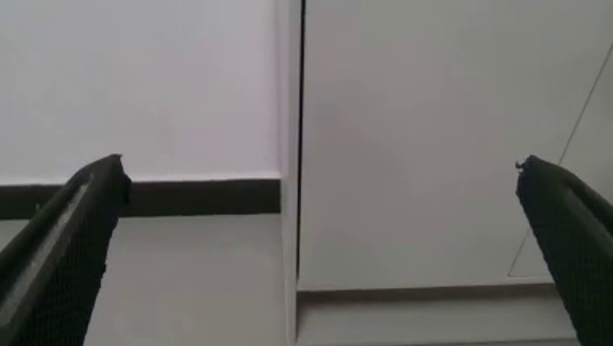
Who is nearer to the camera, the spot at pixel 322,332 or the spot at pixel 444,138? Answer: spot at pixel 444,138
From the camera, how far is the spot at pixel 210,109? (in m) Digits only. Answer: 0.639
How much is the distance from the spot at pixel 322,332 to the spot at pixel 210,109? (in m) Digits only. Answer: 0.297
